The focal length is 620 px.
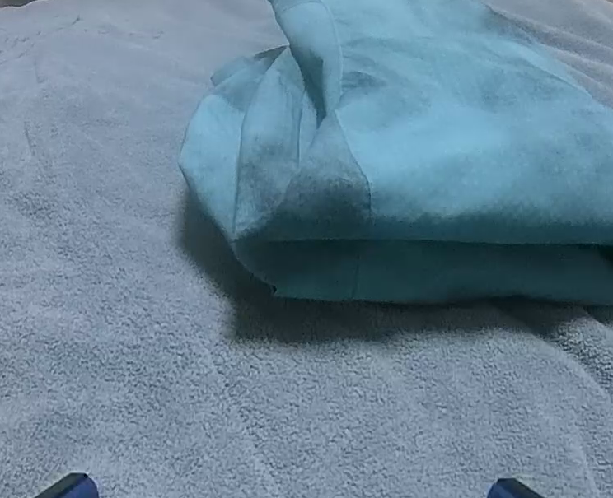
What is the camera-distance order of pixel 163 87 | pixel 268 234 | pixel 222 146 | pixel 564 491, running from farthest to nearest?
1. pixel 163 87
2. pixel 222 146
3. pixel 268 234
4. pixel 564 491

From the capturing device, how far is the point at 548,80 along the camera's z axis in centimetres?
36.1

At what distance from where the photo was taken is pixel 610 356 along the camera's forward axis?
281 millimetres

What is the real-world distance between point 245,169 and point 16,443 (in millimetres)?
167

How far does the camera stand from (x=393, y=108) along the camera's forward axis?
318 mm

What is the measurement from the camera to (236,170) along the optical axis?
12.38 inches

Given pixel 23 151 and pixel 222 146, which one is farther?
pixel 23 151

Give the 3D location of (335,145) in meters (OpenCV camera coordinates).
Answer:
(0.013, -0.047, 0.277)

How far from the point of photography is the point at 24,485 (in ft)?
0.65

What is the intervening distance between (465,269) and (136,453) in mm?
179

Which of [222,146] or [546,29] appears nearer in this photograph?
[222,146]

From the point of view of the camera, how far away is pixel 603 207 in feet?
0.95

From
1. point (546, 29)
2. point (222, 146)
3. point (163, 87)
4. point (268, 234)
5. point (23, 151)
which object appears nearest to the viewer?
point (268, 234)

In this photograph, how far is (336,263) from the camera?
11.37 inches

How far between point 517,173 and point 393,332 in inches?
3.94

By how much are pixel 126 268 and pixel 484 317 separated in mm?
194

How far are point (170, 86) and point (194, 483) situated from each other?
413 mm

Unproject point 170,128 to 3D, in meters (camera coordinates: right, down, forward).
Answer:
(-0.105, -0.096, 0.470)

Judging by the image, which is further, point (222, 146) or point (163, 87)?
point (163, 87)

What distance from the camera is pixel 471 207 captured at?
275 mm

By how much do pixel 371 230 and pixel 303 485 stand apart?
0.11 metres

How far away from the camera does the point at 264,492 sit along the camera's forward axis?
21.7 cm

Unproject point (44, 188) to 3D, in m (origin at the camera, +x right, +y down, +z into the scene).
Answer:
(-0.176, -0.045, 0.390)
